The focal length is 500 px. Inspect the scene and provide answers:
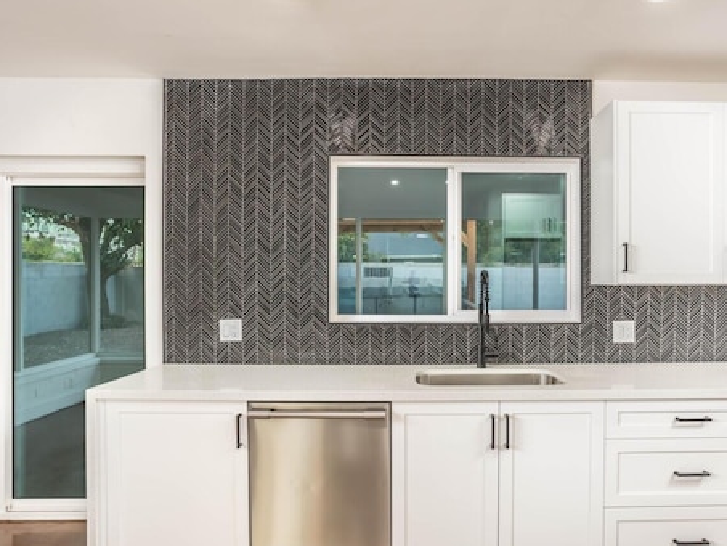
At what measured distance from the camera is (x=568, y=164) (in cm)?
261

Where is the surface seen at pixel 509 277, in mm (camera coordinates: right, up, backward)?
(809, -23, -2652)

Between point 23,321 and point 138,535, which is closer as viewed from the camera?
point 138,535

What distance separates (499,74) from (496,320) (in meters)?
1.29

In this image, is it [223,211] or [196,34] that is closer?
[196,34]

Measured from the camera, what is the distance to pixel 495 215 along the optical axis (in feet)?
8.79

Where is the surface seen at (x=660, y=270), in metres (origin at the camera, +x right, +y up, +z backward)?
(1.42, 0.01, -2.22)

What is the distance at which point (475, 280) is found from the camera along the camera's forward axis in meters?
2.67

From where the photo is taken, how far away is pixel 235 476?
81.7 inches

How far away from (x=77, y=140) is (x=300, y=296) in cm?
143

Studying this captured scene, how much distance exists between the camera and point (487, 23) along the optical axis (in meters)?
2.07

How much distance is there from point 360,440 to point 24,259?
2229mm

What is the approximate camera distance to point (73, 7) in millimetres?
2131

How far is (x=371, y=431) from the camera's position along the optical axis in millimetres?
2010

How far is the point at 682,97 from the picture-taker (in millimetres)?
2505

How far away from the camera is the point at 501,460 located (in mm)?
1951

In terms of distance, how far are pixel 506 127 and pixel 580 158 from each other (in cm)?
44

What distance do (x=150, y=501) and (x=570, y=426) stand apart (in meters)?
1.75

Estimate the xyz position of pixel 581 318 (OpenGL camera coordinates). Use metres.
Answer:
(1.18, -0.25, -2.56)

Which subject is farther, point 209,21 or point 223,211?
point 223,211

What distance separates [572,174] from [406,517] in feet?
6.29
